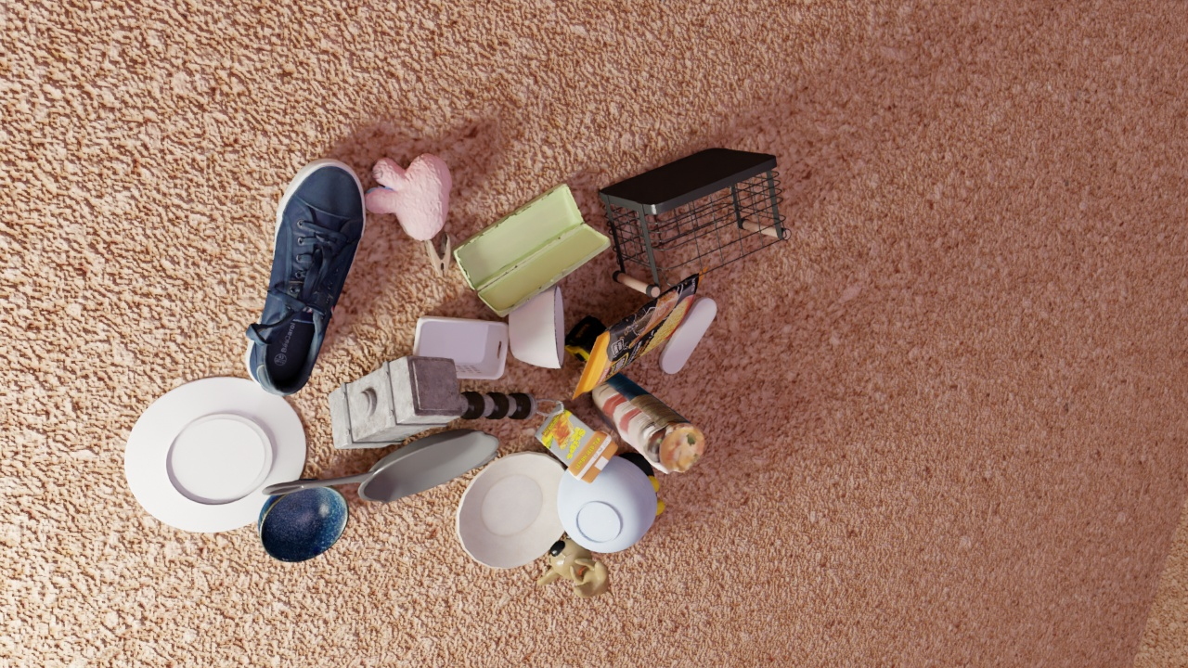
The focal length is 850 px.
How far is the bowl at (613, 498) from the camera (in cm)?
123.5
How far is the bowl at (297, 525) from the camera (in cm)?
110.0
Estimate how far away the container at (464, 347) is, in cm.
114.8
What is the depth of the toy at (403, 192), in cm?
106.5
